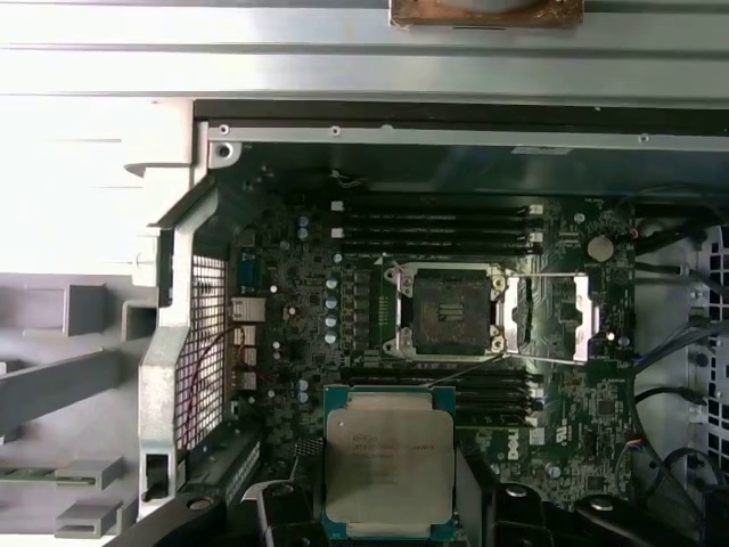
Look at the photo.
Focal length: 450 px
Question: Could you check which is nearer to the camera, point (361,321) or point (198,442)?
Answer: point (198,442)

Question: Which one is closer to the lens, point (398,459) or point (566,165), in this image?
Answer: point (398,459)

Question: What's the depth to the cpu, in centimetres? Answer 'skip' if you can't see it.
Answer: 15.0

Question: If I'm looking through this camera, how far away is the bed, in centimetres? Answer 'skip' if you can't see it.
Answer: skip

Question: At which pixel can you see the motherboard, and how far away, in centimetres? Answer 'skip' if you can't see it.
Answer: (286,285), 34.9 cm

